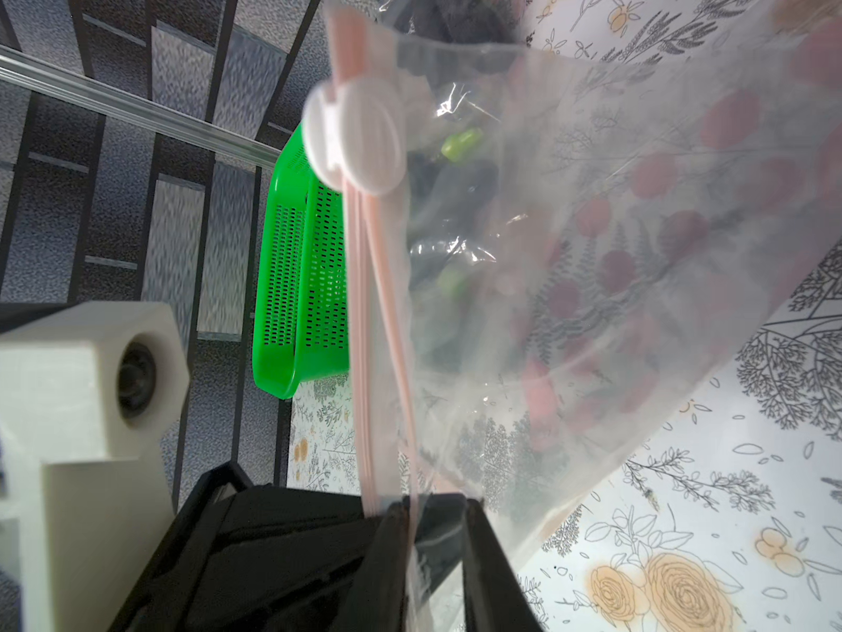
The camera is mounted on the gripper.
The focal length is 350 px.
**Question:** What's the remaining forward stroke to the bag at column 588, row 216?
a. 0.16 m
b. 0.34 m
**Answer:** a.

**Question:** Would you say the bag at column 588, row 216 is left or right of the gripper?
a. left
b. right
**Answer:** b.

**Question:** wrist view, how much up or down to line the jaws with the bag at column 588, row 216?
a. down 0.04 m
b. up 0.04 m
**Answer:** b.

